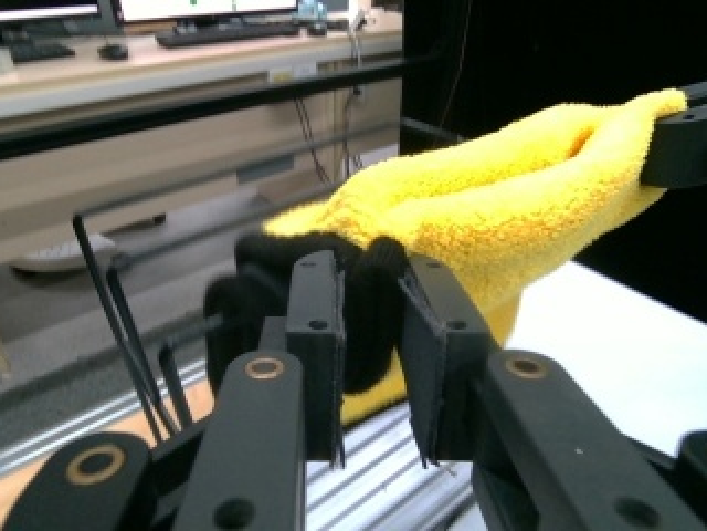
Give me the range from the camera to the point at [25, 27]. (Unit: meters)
1.338
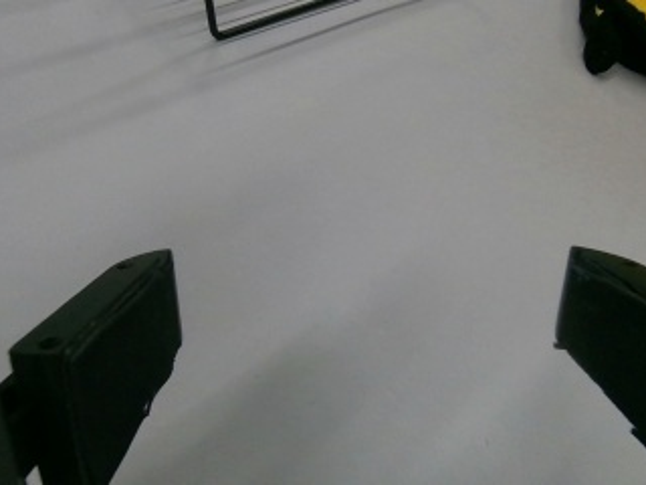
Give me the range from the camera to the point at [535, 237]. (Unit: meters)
0.178
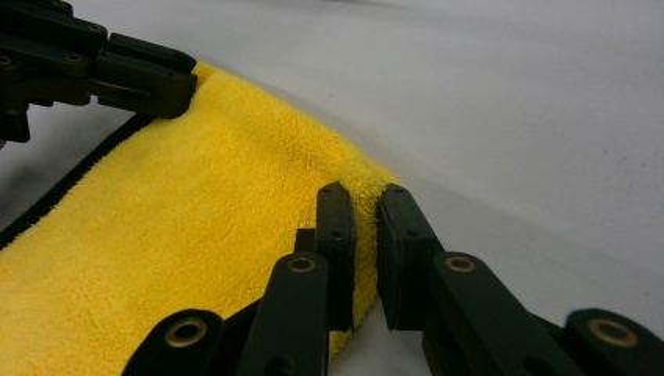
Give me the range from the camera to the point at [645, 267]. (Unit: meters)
0.088
